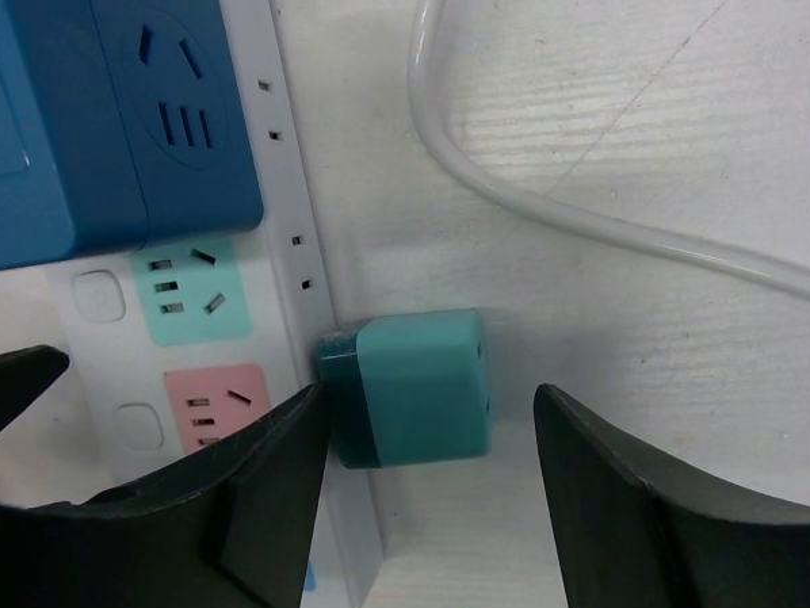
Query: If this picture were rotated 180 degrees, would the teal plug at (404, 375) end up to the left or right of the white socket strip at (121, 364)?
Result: Left
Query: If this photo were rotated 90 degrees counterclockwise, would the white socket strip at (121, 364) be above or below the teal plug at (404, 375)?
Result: Below
